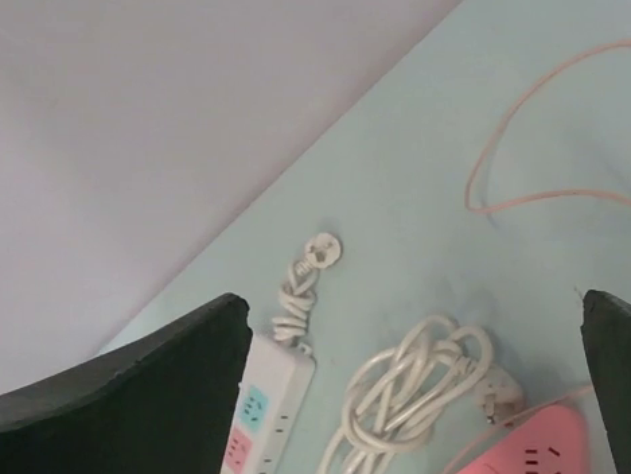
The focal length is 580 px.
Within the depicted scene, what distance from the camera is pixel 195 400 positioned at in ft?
0.393

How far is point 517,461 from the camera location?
1.113 feet

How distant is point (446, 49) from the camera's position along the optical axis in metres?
0.532

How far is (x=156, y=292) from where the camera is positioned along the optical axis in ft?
2.623

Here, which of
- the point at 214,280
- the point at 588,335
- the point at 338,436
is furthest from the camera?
the point at 214,280

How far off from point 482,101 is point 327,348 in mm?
262

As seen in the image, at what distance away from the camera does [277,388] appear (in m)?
0.532

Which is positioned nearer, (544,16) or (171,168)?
(544,16)

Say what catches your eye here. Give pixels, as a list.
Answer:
- coiled white cable (406,399)
- thin pink cable (598,194)

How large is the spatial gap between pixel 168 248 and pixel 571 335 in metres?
0.509

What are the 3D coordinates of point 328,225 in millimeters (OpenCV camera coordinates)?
(16, -11, 588)

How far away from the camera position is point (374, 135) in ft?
1.886

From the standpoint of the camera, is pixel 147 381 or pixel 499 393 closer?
pixel 147 381

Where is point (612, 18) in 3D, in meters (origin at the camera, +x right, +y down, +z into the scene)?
(0.226, -0.168, 0.410)

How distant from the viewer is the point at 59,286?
0.749m

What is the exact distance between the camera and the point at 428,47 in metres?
0.551

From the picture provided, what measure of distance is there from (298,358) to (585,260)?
0.887 ft

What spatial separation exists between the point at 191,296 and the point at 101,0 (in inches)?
14.05
